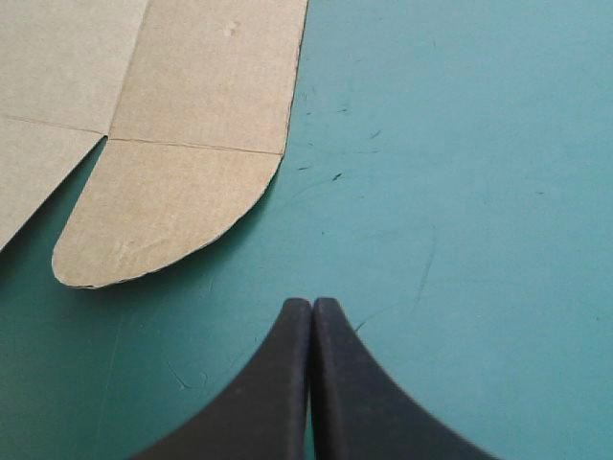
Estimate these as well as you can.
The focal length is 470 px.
Q: Which object has the greater depth, the point at (x=254, y=379) or the point at (x=400, y=54)? Reply in plain English.
A: The point at (x=400, y=54), I'd say.
Q: Does the point at (x=238, y=383) sit beyond the 8 in mark from the camera?
A: no
Q: how far is the point at (x=368, y=90) from the point at (x=96, y=52) in real life
(in inches) Reply in plain English.
A: It's about 5.7 in.
